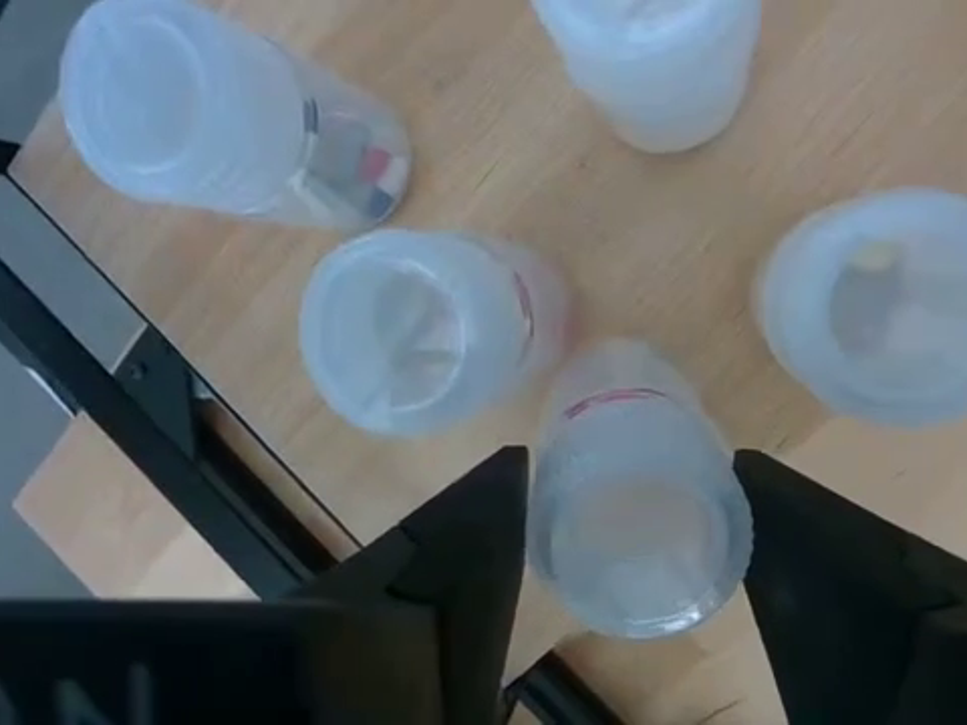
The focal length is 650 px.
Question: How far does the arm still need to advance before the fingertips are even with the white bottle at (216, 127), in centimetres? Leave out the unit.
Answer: 1.3

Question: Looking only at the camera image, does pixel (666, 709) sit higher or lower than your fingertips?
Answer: lower

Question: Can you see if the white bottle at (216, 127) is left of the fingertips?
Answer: yes

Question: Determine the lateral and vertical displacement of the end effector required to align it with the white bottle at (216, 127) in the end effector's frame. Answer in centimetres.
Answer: 6.7 to the left, 5.6 up

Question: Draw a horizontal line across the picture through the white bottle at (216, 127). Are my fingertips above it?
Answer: no

